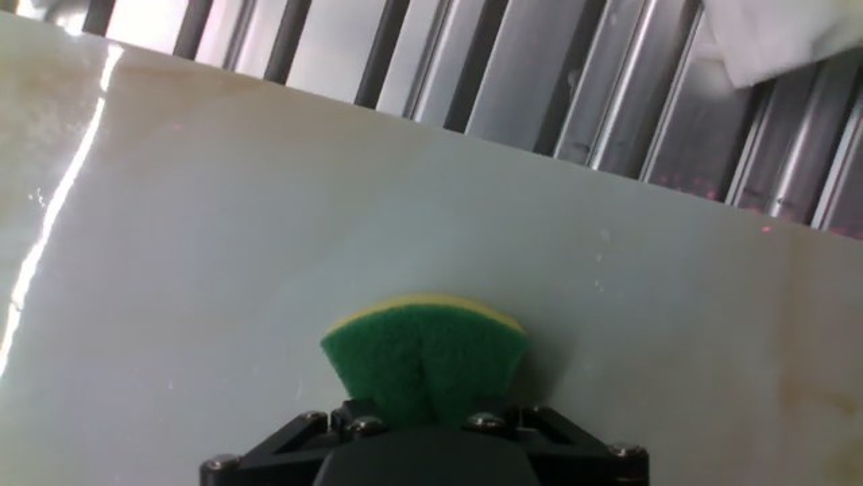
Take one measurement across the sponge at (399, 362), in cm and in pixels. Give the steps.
Actual span ≈ 5.6 cm
Endpoints: (333, 365), (519, 357)
Apparent span = √((519 − 333)² + (365 − 357)²) = 186 px
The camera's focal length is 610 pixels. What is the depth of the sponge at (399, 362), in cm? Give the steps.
Depth = focal length × actual span / apparent span = 610 × 5.6 / 186 = 18.4 cm
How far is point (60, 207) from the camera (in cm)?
26.3
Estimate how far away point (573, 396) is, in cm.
26.4
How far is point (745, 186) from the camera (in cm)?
26.3
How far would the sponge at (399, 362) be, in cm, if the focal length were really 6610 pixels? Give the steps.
Depth = focal length × actual span / apparent span = 6610 × 5.6 / 186 = 199.0 cm
